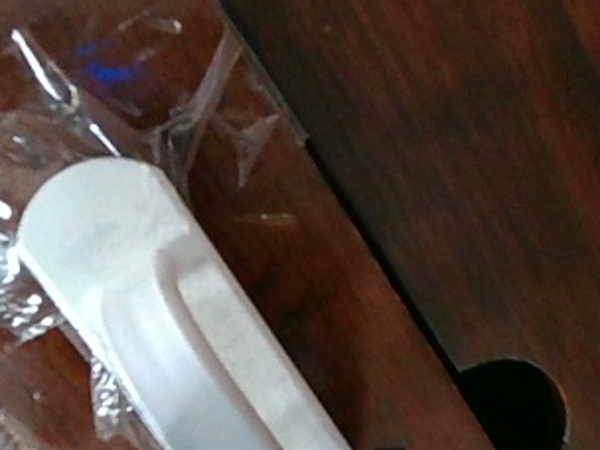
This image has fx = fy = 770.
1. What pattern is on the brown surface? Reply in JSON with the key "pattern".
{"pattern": "wood grain"}
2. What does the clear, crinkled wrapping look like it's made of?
Thin clear plastic
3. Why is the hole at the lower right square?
The hole at the lower right isn't square; its edge is rounded.
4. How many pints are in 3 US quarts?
6 pints
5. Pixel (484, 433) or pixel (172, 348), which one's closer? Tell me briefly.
Pixel (172, 348), by the look of it.
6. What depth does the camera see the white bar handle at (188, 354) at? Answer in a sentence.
The depth is 0.14m.
